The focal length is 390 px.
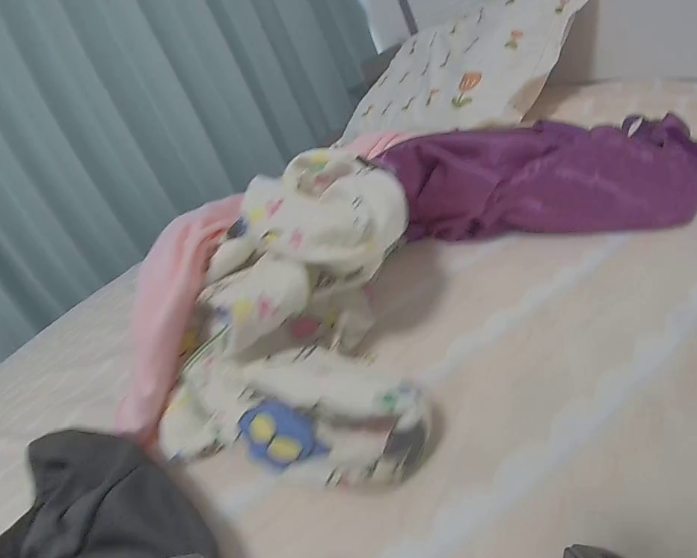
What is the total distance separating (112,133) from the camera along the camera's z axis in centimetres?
121.9

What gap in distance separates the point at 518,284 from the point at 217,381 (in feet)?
0.62

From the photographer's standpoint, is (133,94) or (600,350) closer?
(600,350)

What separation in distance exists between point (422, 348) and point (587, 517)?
0.414 feet

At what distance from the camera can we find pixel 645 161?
0.22 meters

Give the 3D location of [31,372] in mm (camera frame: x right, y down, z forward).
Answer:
(-593, 141, 595)

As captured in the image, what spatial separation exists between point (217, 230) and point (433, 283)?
0.483 feet

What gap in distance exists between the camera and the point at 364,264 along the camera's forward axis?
7.74 inches

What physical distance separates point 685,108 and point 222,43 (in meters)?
1.36

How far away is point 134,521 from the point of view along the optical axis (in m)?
0.15

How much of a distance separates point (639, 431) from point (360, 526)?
0.372 ft

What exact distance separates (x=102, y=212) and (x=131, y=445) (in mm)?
1346

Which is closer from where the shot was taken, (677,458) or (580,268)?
(677,458)

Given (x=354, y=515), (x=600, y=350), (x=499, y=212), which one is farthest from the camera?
(x=499, y=212)

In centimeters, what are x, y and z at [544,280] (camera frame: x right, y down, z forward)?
(11.9, -0.2, 22.2)

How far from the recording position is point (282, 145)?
1.47 m

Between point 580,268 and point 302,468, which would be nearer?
point 302,468

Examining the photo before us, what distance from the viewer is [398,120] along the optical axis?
85.0 centimetres

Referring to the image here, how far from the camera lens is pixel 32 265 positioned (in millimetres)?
1209

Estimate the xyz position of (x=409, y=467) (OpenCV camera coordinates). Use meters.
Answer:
(0.024, 0.075, 0.141)

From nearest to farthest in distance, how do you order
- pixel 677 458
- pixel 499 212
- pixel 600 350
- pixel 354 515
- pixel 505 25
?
pixel 677 458 < pixel 354 515 < pixel 600 350 < pixel 499 212 < pixel 505 25

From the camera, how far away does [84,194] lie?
1.23 m

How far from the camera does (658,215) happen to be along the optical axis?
8.55 inches
